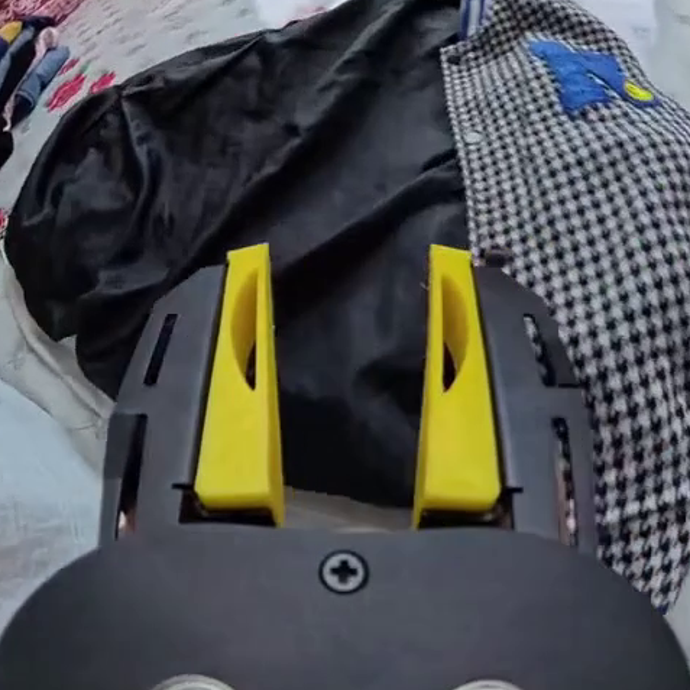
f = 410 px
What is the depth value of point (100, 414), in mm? 329 millimeters
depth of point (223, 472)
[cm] 6.8 centimeters
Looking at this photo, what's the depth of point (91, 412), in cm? 33.9 centimeters
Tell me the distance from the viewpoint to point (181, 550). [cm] 5.2 centimeters
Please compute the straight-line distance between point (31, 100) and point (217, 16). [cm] 51.5 centimeters
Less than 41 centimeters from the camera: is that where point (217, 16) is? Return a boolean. False
